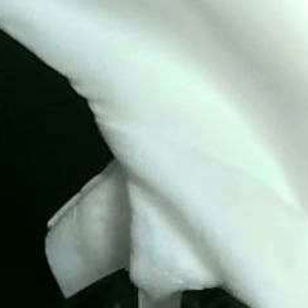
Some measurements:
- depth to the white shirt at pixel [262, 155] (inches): 5.1
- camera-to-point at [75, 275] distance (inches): 5.5
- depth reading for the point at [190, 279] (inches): 5.1
